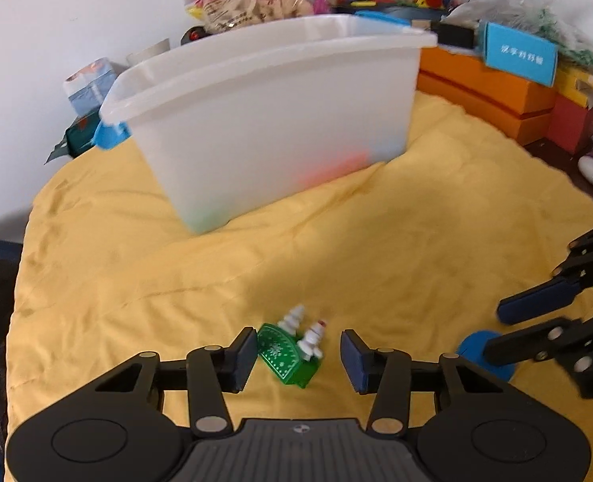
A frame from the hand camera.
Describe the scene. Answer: A black gripper reaches over a surface covered with cloth, with a small toy piece between its fingers. A large bin stands behind it, and another black mechanical part reaches in from the right near a round object. Assorted boxes and other items are in the background.
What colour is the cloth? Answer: Yellow.
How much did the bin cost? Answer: Can't tell from the photo.
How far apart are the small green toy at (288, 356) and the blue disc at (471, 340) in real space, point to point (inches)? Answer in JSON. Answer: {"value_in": 4.2}
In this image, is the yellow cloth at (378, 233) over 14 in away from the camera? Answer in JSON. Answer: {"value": false}
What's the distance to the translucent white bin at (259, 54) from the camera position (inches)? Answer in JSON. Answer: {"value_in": 6.3}
